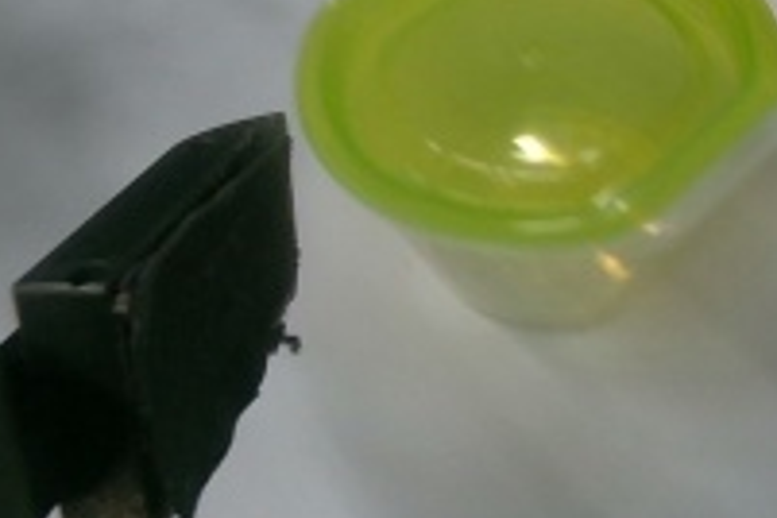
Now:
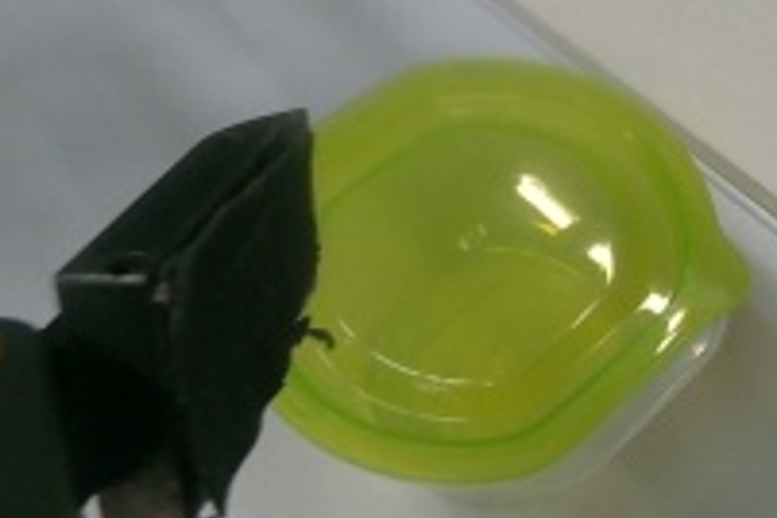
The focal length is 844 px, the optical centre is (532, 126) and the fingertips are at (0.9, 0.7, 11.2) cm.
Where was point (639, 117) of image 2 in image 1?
out of view
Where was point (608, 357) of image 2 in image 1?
[673, 149]
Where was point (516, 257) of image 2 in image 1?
[569, 77]
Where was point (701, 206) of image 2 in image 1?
[762, 14]
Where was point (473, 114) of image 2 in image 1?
out of view
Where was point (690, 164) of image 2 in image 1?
out of view
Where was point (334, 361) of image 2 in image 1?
[392, 149]
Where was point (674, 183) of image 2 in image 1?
out of view
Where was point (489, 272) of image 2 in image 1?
[543, 88]
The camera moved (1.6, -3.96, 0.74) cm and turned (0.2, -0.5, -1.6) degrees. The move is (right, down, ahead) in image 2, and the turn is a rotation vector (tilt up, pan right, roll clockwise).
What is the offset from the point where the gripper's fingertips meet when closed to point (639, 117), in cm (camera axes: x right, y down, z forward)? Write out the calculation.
In image 1: out of view, so can't triangulate
Depth ~ 19.5 cm
Right of the camera = (x - centre x) * depth / focal length = (639 - 532) * 19.5 / 844 = 2.5 cm
Down from the camera = (y - centre y) * depth / focal length = (117 - 126) * 19.5 / 844 = -0.2 cm
From the fingertips = (right, down, depth) - fingertips = (2.5, -0.2, 19.5) - (0.9, 0.7, 11.2) = (1.6, -0.9, 8.3) cm
If I closed now, would that point be between the fingertips? no
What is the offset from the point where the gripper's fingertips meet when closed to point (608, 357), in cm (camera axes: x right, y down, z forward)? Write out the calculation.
In image 1: (673, 149)
Lens distortion: small
With the camera's turn undone = (673, 149) rotated by (-0.2, 0.5, 1.6) degrees = (680, 156)
Shift in y = 156 - 357 = -201 px
Pixels from centre = 156 - 126 = 30 px
Depth = (focal length * move down - pixels from centre * move ahead) / shift = (844 * (-3.96) - 30 * 0.74) / (-201) = (-3342.24 - 22.2) / (-201) = -3364.44 / (-201) = 16.7 cm
Right of the camera = (x - centre x) * depth / focal length = (608 - 532) * 16.7 / 844 = 1.5 cm
Down from the camera = (y - centre y) * depth / focal length = (357 - 126) * 16.7 / 844 = 4.6 cm
From the fingertips = (right, down, depth) - fingertips = (1.5, 4.6, 16.7) - (0.9, 0.7, 11.2) = (0.6, 3.9, 5.5) cm
If I closed now, would that point be between the fingertips? no
